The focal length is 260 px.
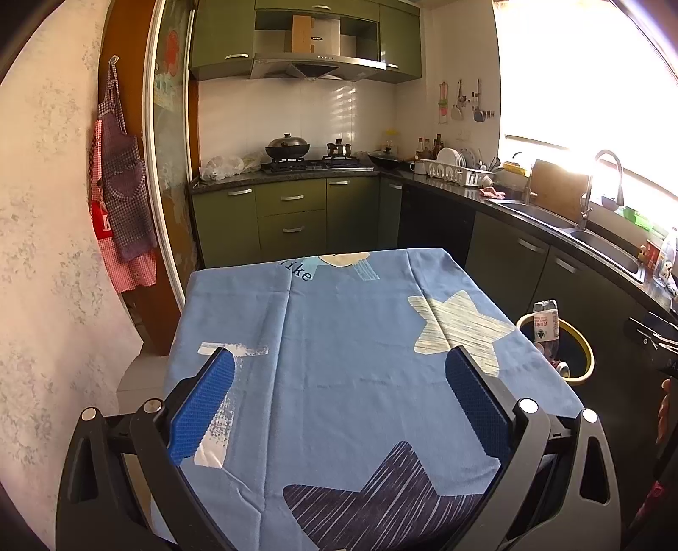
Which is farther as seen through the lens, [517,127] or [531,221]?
[517,127]

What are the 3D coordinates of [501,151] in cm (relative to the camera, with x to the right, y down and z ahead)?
(104.4, -81.6, 126.5)

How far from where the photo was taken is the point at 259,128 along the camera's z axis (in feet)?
5.639

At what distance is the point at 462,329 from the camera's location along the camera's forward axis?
1.339ft

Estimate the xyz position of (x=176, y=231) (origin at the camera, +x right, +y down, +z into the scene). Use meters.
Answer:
(-0.768, -0.231, 1.073)

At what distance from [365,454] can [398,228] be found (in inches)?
60.92

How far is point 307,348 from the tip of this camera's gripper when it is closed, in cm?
26.1

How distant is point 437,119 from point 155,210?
6.494 feet

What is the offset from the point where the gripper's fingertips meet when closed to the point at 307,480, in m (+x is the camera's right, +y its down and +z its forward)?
(-0.029, 0.169, 0.075)

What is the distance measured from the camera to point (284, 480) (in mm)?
204

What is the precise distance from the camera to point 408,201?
1475 millimetres

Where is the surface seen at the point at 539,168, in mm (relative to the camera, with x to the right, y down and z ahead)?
(1142, -629, 1036)

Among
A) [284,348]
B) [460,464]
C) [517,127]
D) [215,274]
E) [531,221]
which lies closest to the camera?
[460,464]

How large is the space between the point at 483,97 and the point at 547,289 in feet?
4.439

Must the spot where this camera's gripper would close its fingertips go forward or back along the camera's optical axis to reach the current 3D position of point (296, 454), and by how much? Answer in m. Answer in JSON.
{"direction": "forward", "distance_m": 0.103}

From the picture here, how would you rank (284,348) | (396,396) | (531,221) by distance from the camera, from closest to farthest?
(396,396) → (284,348) → (531,221)

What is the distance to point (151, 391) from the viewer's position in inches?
38.49

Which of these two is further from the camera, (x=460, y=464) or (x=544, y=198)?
(x=544, y=198)

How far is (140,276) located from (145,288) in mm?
97

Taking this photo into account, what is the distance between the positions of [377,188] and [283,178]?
25.82 inches

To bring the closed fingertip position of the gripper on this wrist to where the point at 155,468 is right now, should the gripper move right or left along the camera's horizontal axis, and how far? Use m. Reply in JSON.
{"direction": "left", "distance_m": 0.045}

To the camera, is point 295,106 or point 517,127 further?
point 295,106

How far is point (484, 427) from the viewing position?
7.0 centimetres

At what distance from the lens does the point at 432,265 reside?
0.590m

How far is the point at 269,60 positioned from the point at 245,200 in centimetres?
95.0

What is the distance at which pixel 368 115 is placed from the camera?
6.395 ft

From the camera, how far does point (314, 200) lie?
1638mm
